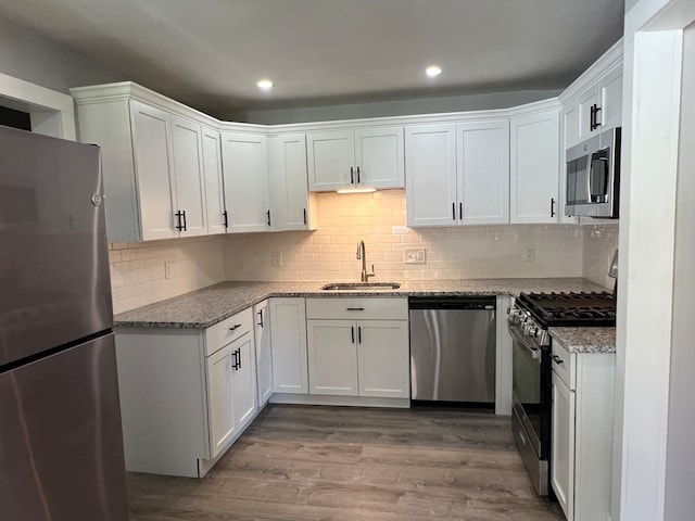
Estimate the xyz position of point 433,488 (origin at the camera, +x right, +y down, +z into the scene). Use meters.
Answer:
(0.48, 1.27, 2.48)

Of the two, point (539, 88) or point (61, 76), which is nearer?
point (61, 76)

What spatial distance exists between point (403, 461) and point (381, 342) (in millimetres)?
926

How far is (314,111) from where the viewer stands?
13.0 feet

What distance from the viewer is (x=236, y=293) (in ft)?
11.6

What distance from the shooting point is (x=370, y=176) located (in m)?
3.64

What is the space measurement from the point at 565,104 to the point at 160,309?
3.07 meters

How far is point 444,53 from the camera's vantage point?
276cm

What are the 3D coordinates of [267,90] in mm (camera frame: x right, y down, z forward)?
(-615, -1309, 3434)

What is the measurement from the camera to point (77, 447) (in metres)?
1.50

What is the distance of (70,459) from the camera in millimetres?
1469

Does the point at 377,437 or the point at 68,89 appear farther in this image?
the point at 377,437

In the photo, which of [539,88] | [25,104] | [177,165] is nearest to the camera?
[25,104]

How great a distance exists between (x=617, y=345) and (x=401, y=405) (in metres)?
1.97

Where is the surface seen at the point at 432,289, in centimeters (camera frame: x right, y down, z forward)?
(65, 22, 341)

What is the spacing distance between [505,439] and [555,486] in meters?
0.75

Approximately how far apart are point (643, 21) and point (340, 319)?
8.35ft

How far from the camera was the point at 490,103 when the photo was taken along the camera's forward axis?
3713mm

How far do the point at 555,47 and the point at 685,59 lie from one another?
1209 mm

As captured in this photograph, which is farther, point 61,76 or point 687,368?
point 61,76

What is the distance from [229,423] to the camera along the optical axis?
285 centimetres

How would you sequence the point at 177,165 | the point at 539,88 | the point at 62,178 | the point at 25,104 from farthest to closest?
the point at 539,88
the point at 177,165
the point at 25,104
the point at 62,178

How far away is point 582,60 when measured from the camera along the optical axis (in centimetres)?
296
